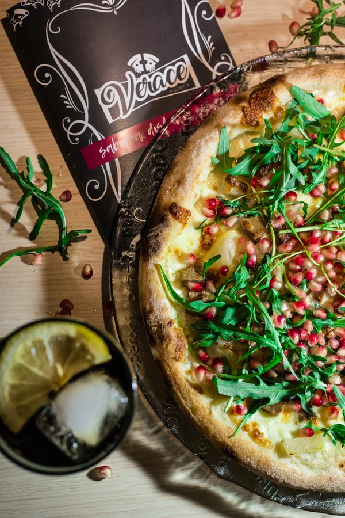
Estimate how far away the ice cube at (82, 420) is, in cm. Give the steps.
Endpoints: (52, 443), (116, 379)
Actual size ≈ 5.4 cm
Apparent size = √((116 − 52)² + (443 − 379)²) = 91 px
Focal length ≈ 860 px
Depth = focal length × actual size / apparent size = 860 × 5.4 / 91 = 51.0 cm
